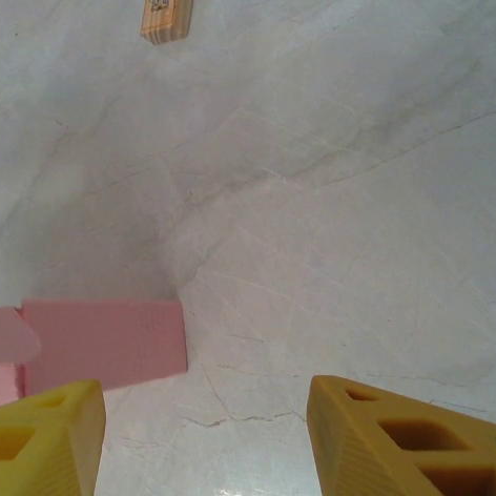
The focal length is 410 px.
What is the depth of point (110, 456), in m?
0.267
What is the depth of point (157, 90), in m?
0.273
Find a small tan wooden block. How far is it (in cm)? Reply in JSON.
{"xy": [166, 18], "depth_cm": 25.3}
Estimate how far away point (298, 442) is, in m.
0.196
